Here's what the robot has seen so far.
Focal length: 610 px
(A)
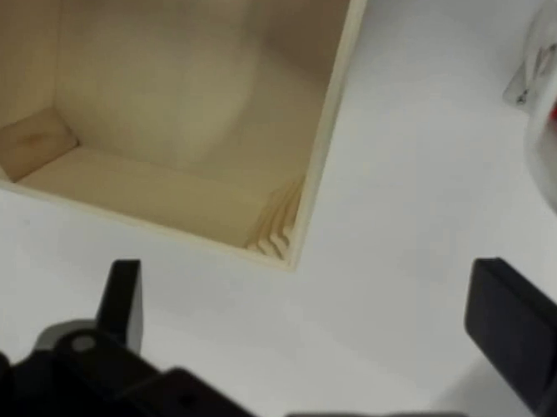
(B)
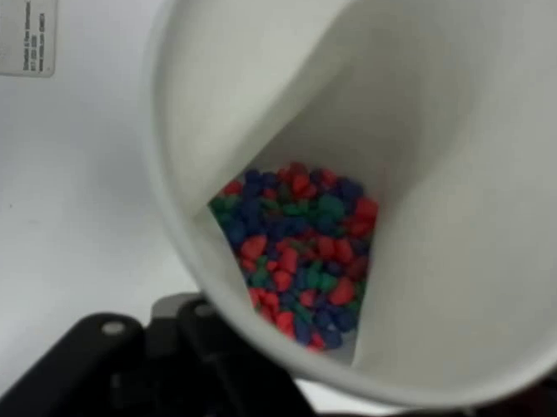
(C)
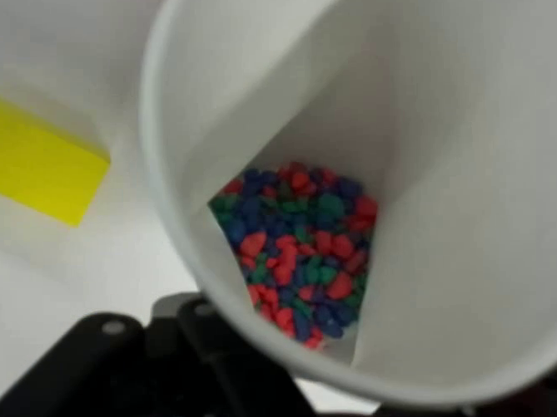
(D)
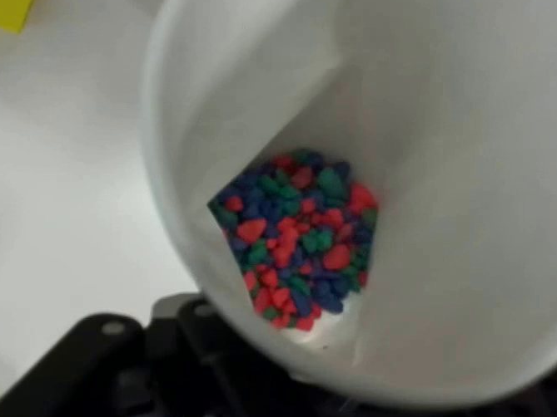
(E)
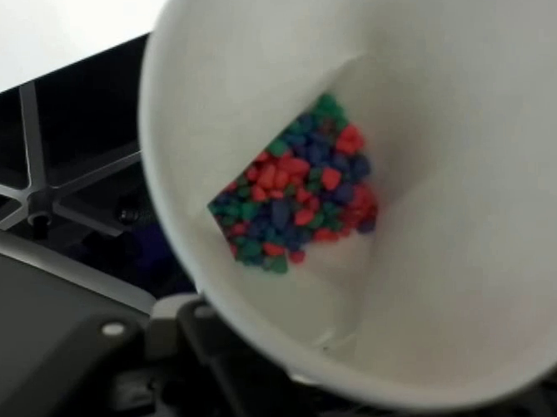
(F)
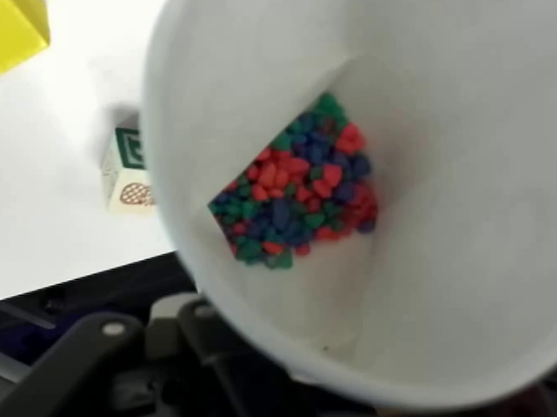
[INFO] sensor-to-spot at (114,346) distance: 10.4cm.
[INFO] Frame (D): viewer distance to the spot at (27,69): 22.2cm.
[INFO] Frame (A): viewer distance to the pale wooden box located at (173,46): 25.0cm.
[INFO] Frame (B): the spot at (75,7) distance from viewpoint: 25.4cm.
